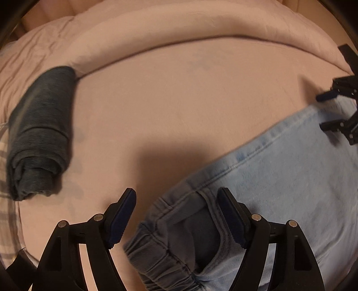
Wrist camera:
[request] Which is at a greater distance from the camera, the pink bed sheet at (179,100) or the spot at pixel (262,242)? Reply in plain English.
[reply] Of the pink bed sheet at (179,100) and the spot at pixel (262,242), the more distant from the viewpoint is the pink bed sheet at (179,100).
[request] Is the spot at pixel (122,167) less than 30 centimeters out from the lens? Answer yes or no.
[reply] yes
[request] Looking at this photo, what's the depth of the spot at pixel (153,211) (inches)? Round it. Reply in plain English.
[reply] The camera sees the spot at pixel (153,211) at a depth of 4 inches.
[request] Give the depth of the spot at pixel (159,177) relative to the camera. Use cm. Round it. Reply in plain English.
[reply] The estimated depth of the spot at pixel (159,177) from the camera is 13 centimeters.
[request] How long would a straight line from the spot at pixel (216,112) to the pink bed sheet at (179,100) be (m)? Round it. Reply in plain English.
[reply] Between the spot at pixel (216,112) and the pink bed sheet at (179,100), the distance is 0.04 meters.
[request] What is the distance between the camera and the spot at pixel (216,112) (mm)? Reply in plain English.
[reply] The spot at pixel (216,112) is at a depth of 145 millimeters.
